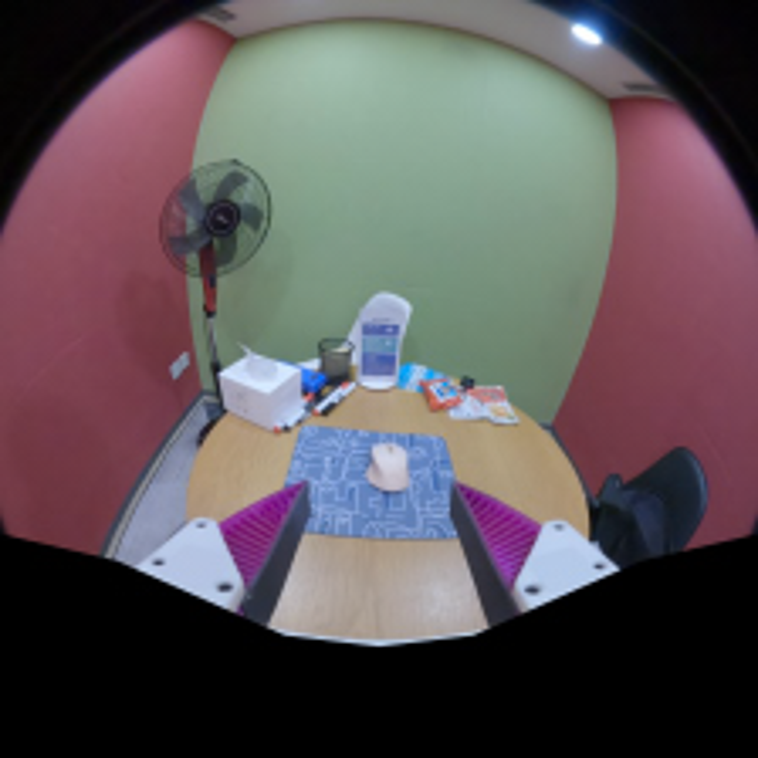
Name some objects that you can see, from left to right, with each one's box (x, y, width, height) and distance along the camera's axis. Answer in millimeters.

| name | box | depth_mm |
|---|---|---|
| black pedestal fan | [159, 159, 112, 237] | 774 |
| white tissue box | [220, 359, 85, 71] | 544 |
| blue patterned mat | [284, 426, 173, 112] | 524 |
| white plastic container | [349, 291, 64, 98] | 704 |
| beige computer mouse | [365, 443, 44, 48] | 475 |
| orange snack packet | [420, 379, 44, 30] | 727 |

